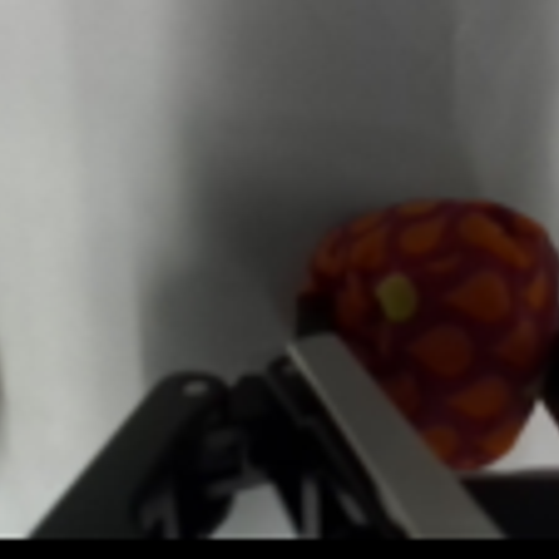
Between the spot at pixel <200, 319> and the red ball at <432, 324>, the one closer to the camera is the red ball at <432, 324>.
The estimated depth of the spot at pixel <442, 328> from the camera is 13 cm.
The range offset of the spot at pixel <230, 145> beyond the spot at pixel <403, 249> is 3 cm.
